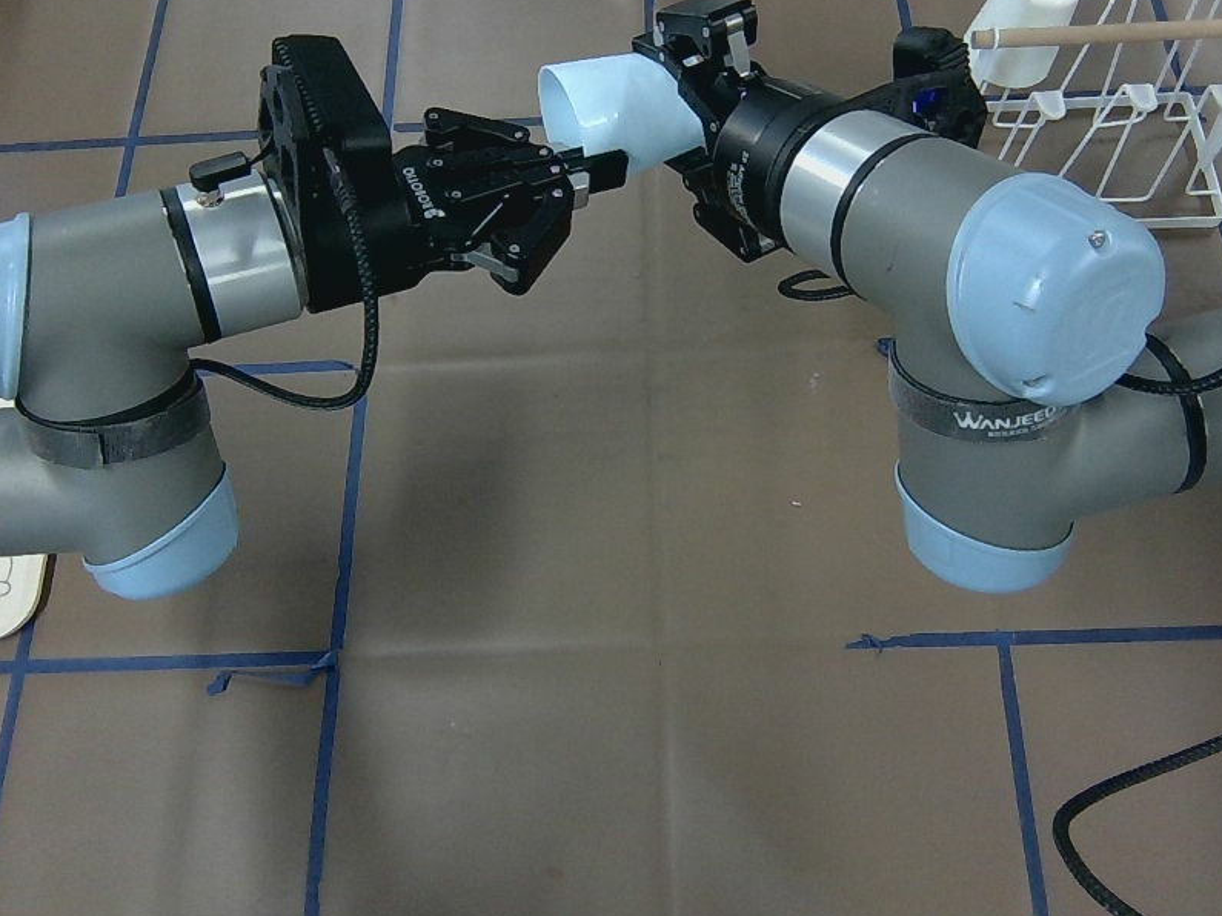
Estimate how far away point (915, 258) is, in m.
0.408
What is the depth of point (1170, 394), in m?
0.449
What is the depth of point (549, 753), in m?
0.765
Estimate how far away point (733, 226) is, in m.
0.595
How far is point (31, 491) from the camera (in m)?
0.507
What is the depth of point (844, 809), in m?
0.738
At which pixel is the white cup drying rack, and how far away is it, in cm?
(1196, 143), 92.5 cm
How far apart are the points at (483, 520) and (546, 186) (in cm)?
35.3
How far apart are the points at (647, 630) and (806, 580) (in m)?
0.124
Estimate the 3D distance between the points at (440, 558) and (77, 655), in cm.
27.9
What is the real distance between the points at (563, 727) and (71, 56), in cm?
80.6
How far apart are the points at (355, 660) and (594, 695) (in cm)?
18.0
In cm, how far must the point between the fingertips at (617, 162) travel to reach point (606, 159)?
1.6
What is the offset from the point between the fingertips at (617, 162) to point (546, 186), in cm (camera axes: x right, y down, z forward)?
-3.7, 1.9, -3.2
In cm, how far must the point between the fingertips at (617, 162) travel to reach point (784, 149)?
13.1
